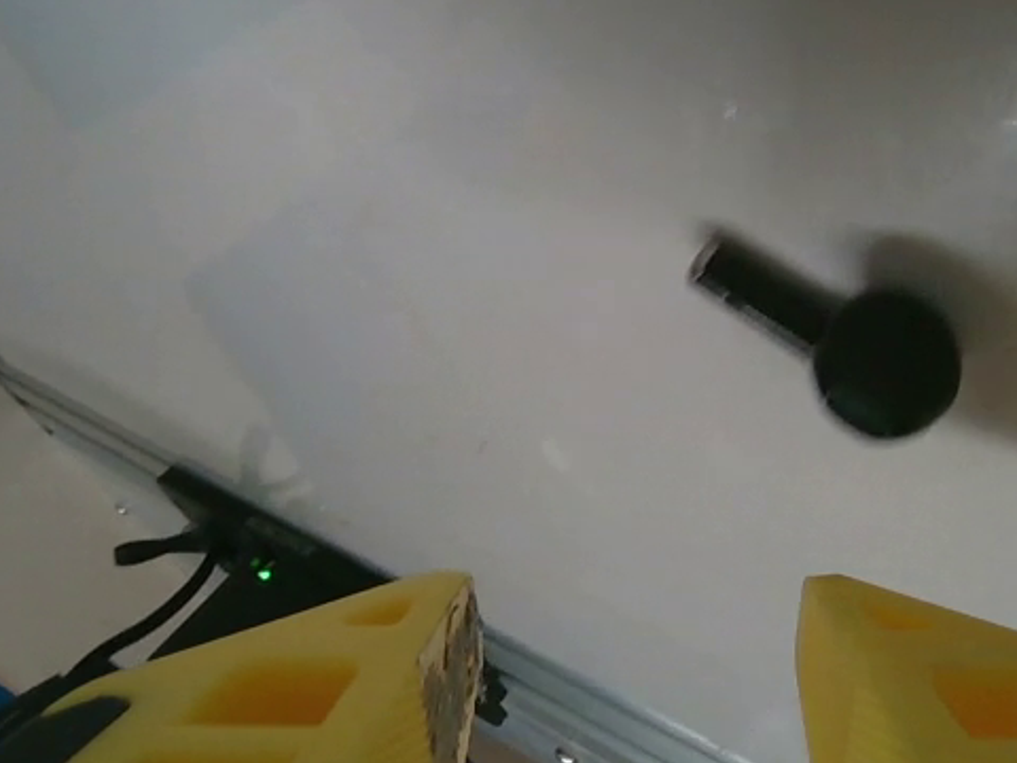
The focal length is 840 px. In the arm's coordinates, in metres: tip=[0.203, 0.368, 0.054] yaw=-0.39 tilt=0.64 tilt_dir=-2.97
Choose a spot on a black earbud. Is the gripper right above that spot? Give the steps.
Black earbud: pixel (854, 335)
Spot straight below the gripper: (773, 408)
Gap right in the image ≈ 0.010 m
Gap up in the image ≈ 0.027 m
Image right, in the arm's axes = (cos(yaw), sin(yaw)) = (cos(-0.39), sin(-0.39)) = (0.925, -0.380)
Image up, in the arm's axes = (-sin(yaw), cos(yaw)) = (0.380, 0.925)
Move = gap right * image right + gap up * image up = 0.010 * (0.925, -0.380) + 0.027 * (0.380, 0.925) = (0.020, 0.021) m
New position = tip + move = (0.203, 0.368) + (0.020, 0.021) = (0.223, 0.389) m
Length of the move = sqrt(0.020^2 + 0.021^2) = 0.029 m
Lined up (within 0.02 m)? 0.029 >= 0.02, so no
